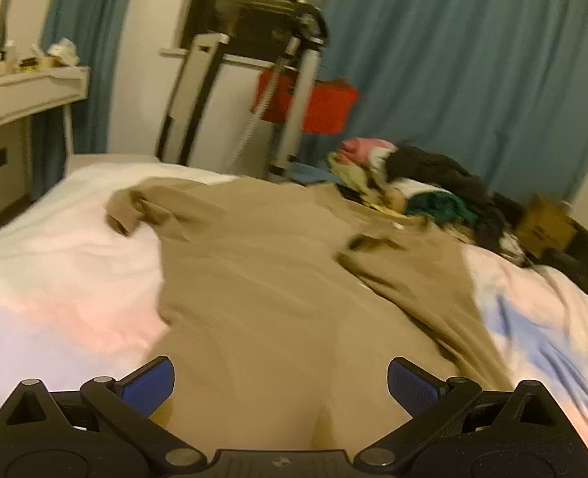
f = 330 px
the point at column 557, row 380 range from camera:
13.8 inches
the point at column 152, row 199 distance from viewpoint:
15.0 inches
nearer to lens (the point at column 439, row 190 / the point at column 192, row 343):
The point at column 192, row 343
distance camera to the point at column 407, row 17:
47.9 inches
depth of the point at column 263, row 302:
12.0 inches
the point at column 75, row 211 distance from lens:
14.2 inches
3D dist the point at column 152, row 199 to the point at column 439, row 190:
39.6 inches
spatial distance the point at column 192, row 343 to the point at column 75, row 211:
10.1 inches
